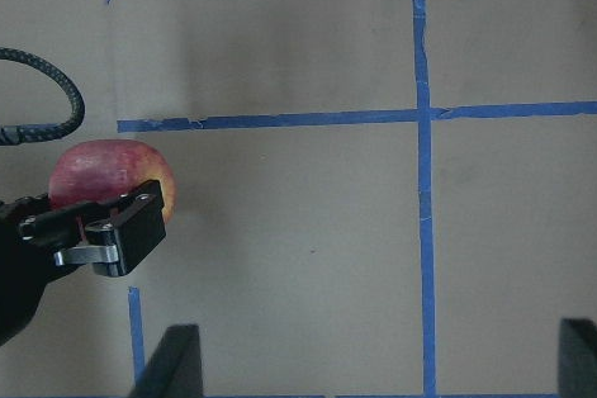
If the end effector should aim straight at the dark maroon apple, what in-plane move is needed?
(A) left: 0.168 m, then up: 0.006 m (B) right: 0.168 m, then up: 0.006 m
(A) left: 0.168 m, then up: 0.006 m
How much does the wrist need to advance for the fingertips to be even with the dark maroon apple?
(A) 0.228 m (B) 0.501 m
(A) 0.228 m
